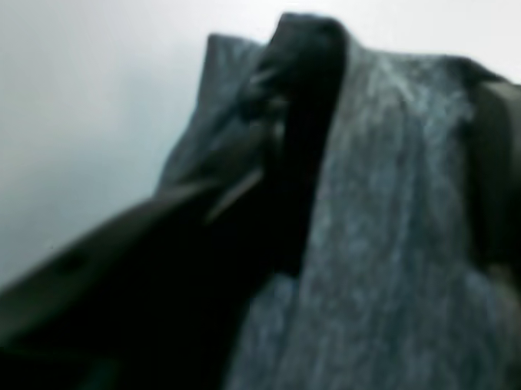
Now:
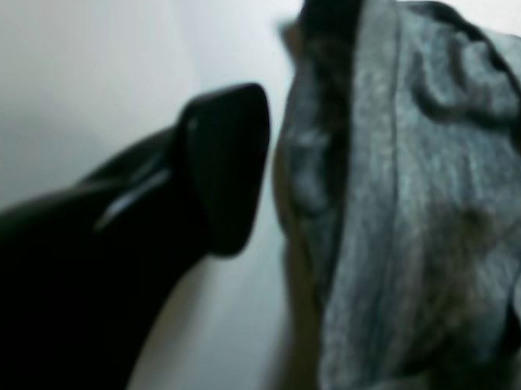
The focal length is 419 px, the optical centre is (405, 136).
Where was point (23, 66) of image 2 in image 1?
out of view
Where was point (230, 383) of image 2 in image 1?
out of view
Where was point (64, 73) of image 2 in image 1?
out of view
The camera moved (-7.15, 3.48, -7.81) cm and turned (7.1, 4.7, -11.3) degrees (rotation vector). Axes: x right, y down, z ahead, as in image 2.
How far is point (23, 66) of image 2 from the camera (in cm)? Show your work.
Match in image 1: out of view, so can't triangulate
Estimated depth ~ 12.5 cm
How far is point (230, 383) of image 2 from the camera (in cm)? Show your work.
Match in image 1: out of view, so can't triangulate
Estimated depth ~ 13.3 cm
